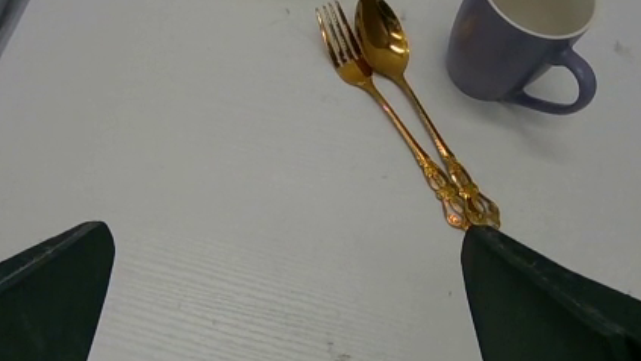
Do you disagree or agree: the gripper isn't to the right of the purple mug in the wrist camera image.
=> agree
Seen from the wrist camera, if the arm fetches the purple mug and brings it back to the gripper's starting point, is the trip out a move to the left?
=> no
